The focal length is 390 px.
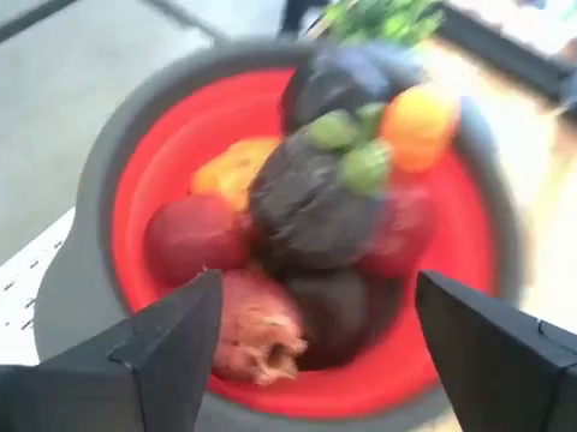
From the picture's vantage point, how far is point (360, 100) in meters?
0.193

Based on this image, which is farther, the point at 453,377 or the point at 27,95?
the point at 27,95

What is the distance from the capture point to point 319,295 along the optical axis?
0.179m

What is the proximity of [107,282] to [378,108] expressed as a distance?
0.145 metres

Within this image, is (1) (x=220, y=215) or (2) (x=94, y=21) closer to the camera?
(1) (x=220, y=215)

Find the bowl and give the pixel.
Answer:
(445, 276)

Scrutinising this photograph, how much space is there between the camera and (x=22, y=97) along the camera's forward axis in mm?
1403

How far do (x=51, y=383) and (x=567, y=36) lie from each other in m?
0.830

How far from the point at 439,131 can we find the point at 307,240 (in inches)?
3.57

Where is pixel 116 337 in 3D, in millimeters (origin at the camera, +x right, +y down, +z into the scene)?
(-29, 21, 66)

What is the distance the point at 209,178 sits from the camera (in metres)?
0.204

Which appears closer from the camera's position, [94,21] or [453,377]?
[453,377]

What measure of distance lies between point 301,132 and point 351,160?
0.084ft

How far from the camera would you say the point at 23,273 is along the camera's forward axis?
0.713 ft

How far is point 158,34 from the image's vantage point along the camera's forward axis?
1.656 metres

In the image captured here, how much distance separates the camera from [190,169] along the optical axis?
212 millimetres

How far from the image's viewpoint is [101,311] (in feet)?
0.450

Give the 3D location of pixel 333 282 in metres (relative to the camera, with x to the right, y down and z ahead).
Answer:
(0.021, 0.031, 0.181)
